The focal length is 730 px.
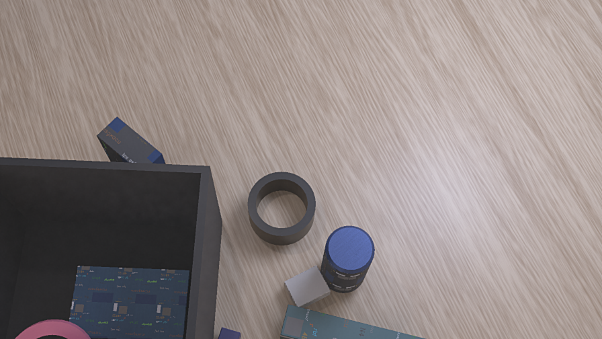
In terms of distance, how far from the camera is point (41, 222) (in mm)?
1084

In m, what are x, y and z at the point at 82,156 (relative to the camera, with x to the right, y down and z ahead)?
(-0.341, -0.020, 1.131)

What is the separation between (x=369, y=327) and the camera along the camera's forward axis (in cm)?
100.6

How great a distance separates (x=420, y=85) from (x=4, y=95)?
675mm

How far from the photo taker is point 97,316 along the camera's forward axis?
38.12 inches

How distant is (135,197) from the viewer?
3.209 ft

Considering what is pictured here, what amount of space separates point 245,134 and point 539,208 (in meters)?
0.47

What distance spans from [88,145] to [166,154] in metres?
0.12

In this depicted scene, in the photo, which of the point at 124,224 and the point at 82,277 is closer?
the point at 82,277

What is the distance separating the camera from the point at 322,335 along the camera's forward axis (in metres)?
1.00

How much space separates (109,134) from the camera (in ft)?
3.16

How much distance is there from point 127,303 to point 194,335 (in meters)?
0.20

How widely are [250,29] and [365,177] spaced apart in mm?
326

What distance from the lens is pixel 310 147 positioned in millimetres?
1148

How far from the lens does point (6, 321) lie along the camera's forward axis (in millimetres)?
1018

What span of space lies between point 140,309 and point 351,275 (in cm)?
28.6

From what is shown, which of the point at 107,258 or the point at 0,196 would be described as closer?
the point at 0,196

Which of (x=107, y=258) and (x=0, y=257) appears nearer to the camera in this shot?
(x=0, y=257)

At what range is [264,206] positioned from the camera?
1.11 m

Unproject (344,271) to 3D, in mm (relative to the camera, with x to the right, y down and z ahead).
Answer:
(57, 133, 950)

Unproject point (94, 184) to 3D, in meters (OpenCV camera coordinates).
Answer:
(-0.267, 0.020, 0.938)
